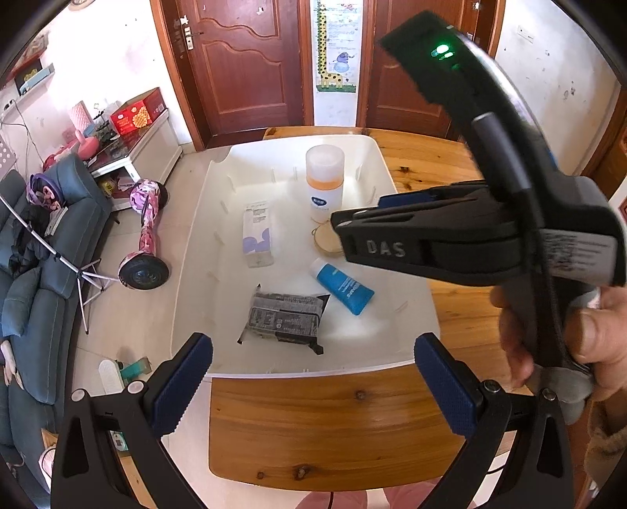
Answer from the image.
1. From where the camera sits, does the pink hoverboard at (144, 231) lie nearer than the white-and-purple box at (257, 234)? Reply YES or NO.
NO
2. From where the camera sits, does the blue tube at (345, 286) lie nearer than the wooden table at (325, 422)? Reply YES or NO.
NO
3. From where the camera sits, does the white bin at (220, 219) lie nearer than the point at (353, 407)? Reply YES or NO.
NO
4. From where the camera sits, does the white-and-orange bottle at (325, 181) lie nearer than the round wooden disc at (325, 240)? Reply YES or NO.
YES
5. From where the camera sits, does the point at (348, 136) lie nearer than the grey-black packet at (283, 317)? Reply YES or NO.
NO
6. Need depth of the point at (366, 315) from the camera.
27.9 cm
